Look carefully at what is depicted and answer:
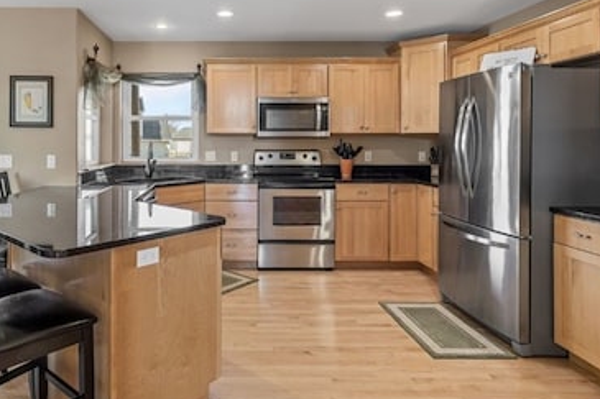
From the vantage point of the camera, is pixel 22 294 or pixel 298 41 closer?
pixel 22 294

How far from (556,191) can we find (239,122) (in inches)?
113

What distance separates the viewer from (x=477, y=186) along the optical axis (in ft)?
10.9

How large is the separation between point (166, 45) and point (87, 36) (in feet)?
3.78

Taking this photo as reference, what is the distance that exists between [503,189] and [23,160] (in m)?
3.58

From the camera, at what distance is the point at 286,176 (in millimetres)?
4965

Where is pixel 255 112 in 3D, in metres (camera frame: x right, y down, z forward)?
(-0.50, -0.95, 4.72)

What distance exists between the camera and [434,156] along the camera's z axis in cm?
512

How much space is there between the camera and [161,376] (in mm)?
1915

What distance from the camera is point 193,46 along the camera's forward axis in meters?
4.75

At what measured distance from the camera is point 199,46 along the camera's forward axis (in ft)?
15.6

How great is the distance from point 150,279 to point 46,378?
0.66 metres

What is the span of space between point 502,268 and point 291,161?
8.15ft

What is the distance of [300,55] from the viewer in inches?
196

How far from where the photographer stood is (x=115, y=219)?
1.98m

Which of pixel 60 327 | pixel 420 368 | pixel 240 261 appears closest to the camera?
pixel 60 327

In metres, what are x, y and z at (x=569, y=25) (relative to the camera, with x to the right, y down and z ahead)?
(1.70, -1.15, 3.10)

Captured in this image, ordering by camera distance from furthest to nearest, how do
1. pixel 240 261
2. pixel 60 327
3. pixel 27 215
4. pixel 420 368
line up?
pixel 240 261 > pixel 420 368 > pixel 27 215 > pixel 60 327

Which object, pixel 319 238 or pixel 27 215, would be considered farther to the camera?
pixel 319 238

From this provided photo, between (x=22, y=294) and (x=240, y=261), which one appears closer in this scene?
(x=22, y=294)

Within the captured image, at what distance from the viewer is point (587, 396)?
2.72 metres

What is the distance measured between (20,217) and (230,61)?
3162 mm

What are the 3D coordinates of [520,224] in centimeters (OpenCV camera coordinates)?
(129, 12, 303)
